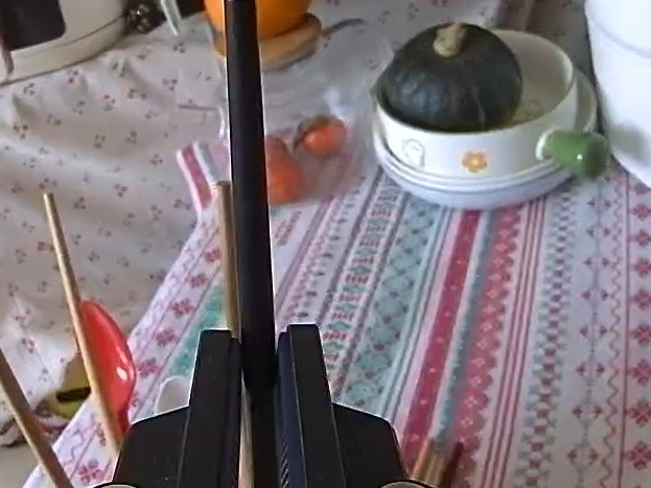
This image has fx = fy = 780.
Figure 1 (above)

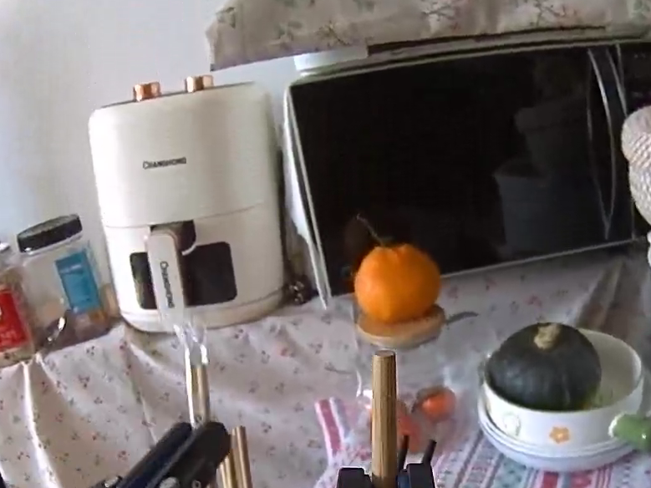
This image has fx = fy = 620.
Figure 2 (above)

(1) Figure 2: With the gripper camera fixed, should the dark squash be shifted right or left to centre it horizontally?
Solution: left
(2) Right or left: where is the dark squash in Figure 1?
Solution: right
